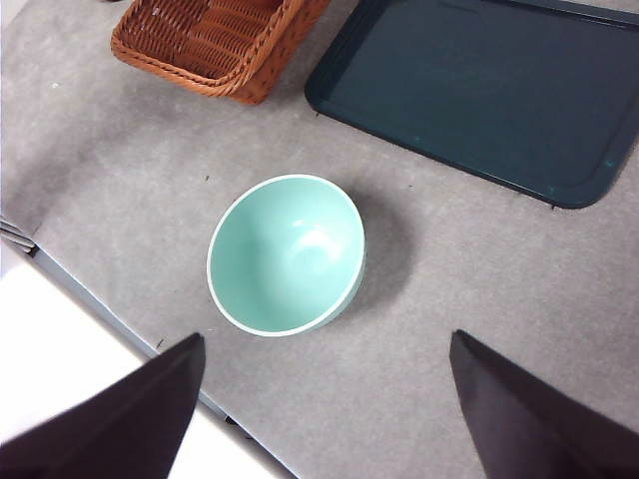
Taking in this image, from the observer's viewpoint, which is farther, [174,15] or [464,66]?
[174,15]

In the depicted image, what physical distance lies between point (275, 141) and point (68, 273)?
24.9 centimetres

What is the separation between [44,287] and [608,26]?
0.557 meters

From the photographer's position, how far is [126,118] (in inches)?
19.84

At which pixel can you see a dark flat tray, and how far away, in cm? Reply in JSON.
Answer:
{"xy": [479, 91], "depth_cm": 36.4}

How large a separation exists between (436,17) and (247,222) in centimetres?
25.0

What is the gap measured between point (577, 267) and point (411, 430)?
0.505 feet

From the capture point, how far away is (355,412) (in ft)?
1.034

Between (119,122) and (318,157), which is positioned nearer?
(318,157)

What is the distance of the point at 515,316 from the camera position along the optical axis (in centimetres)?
30.2

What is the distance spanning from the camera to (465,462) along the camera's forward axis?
28.3 centimetres

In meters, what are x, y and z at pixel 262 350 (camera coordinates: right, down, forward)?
(-0.052, 0.089, 0.356)

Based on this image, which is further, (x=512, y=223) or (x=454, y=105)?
(x=454, y=105)

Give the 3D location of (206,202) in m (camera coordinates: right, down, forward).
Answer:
(-0.115, -0.034, 0.426)

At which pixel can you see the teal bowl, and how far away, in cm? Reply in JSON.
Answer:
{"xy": [285, 253], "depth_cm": 36.6}

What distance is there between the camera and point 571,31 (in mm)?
356

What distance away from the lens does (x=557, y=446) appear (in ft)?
0.246

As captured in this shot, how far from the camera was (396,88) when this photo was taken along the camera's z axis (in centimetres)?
39.3

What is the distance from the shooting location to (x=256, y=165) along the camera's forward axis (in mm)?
421
